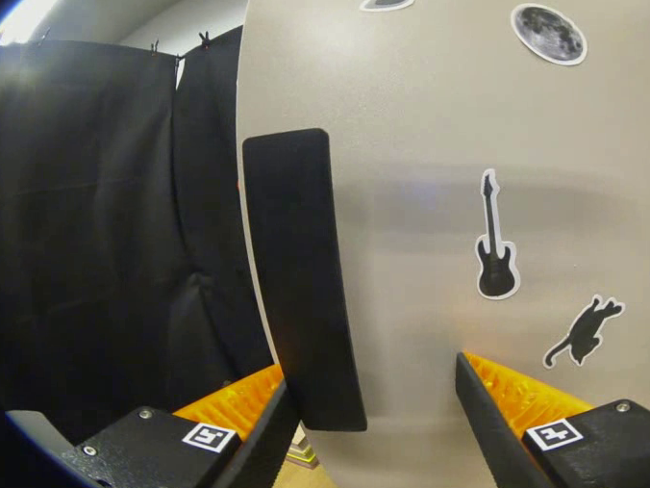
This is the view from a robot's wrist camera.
Camera distance of the surface at (419, 95) (inches)? Number only.

4.8

From where this photo was taken, how far away is the guitar @ (496, 242) (inches)? Number only.

4.8

distance from camera to the cat @ (586, 331) (inches)? Number only.

4.5

Depth reading at the surface at (452, 295) (inches)? Number only.

5.1

So which is further, the dark vertical handle @ (302, 275) or the surface at (455, 338)?

surface at (455, 338)

Judging from the image, how far is the cat @ (586, 331) from the surface at (592, 372) (inches)? Number only.

1.4

What's the camera depth reading for the shoe cabinet door @ (489, 189) (inches)? Number only.

4.7

